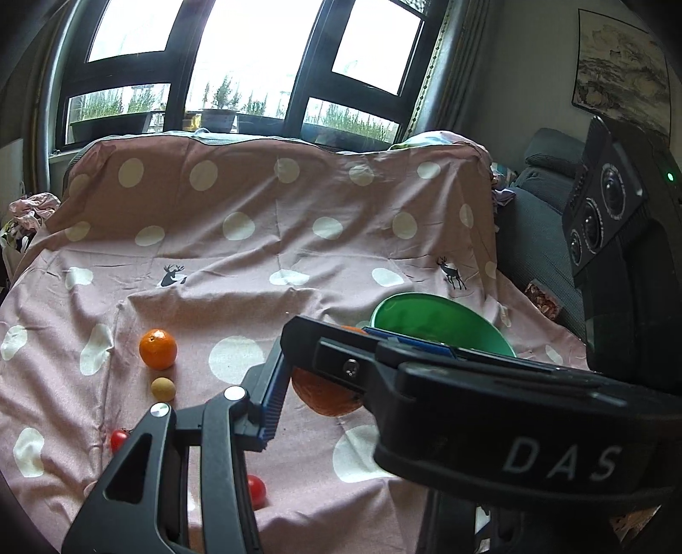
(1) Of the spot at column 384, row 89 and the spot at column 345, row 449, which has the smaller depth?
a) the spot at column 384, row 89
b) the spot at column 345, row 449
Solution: b
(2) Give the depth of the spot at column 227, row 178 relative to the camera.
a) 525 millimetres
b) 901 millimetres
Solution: a
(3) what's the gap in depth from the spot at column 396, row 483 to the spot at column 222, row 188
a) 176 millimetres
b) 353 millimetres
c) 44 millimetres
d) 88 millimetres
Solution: b
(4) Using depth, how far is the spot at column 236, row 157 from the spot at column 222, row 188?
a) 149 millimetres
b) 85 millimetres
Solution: b
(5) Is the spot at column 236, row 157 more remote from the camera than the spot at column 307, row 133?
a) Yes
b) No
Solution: b
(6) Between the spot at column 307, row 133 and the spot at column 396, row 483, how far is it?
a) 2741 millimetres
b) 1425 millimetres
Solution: b
